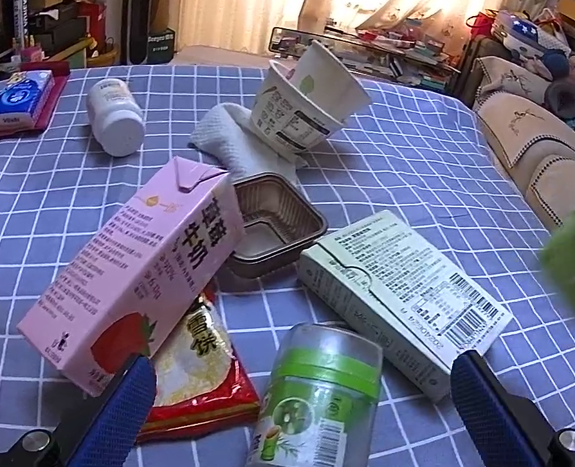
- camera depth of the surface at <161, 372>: 0.6ft.
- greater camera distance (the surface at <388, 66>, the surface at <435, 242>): The surface at <388, 66>.
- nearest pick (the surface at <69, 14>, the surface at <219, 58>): The surface at <69, 14>.
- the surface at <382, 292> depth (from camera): 0.7ft.
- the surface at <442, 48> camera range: 7.8ft.
